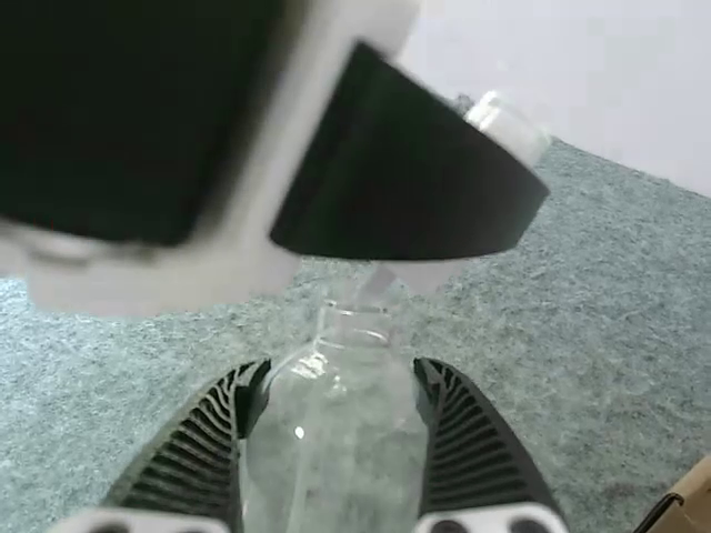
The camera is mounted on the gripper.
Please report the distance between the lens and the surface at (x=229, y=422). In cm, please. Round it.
10cm
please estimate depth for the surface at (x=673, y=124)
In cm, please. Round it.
38cm
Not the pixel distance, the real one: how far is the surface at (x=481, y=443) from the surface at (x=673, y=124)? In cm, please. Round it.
38cm
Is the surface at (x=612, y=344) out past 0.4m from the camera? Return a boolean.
False
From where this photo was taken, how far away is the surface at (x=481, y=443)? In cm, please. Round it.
9cm
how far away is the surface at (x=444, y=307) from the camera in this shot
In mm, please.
286mm
